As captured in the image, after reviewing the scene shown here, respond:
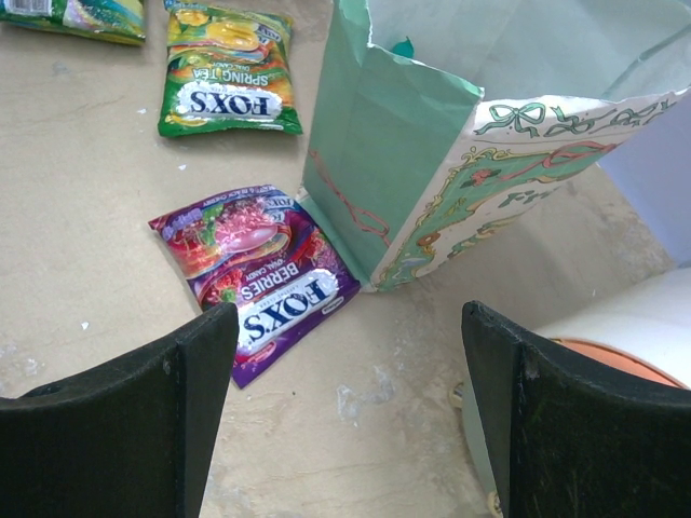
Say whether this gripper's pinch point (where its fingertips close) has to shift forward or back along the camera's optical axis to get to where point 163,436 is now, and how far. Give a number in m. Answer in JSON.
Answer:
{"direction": "back", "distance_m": 0.058}

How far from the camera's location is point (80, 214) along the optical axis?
1.196ft

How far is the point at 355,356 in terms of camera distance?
0.389 meters

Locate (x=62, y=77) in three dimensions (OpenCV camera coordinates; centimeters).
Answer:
(-27.8, -17.9, 40.0)

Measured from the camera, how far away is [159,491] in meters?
0.090

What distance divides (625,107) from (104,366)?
0.238 metres

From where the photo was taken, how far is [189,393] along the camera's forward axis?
106mm

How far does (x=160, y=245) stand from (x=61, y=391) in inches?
12.80

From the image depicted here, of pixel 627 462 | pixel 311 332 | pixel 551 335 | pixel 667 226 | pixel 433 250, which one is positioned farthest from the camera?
pixel 667 226

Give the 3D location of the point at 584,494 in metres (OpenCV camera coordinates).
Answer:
(0.041, 0.041, 0.074)

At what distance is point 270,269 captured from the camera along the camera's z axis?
14.22 inches

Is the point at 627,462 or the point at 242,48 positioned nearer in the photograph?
the point at 627,462

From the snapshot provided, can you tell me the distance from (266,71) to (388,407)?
0.350 m

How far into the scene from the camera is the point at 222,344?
0.433ft

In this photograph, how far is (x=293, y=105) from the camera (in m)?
0.439

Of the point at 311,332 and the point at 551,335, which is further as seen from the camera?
the point at 311,332

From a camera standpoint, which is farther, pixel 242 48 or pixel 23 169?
pixel 242 48

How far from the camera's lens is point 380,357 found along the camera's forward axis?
395mm

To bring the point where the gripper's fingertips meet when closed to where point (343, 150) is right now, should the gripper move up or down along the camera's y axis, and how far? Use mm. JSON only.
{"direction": "up", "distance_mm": 91}

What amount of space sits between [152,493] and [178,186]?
0.353 meters

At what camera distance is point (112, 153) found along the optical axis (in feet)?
1.275

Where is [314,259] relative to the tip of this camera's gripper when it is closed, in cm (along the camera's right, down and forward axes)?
(-3.3, -2.0, 22.7)

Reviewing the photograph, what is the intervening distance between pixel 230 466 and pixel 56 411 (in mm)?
313

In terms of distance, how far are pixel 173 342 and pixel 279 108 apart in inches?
14.62

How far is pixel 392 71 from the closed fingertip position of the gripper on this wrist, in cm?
11.6

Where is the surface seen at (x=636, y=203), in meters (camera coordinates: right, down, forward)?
(0.374, -0.081, 0.553)

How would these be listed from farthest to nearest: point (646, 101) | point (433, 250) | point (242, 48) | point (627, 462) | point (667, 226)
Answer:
point (667, 226) > point (242, 48) > point (433, 250) > point (646, 101) > point (627, 462)
